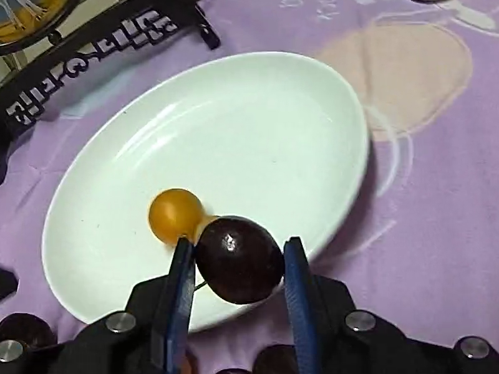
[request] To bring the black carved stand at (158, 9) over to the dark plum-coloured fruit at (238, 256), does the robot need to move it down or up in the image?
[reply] down
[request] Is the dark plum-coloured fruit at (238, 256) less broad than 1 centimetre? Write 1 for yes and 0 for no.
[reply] 0
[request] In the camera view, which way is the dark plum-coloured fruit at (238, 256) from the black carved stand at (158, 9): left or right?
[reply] right
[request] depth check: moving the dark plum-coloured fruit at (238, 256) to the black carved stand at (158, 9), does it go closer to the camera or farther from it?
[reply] farther
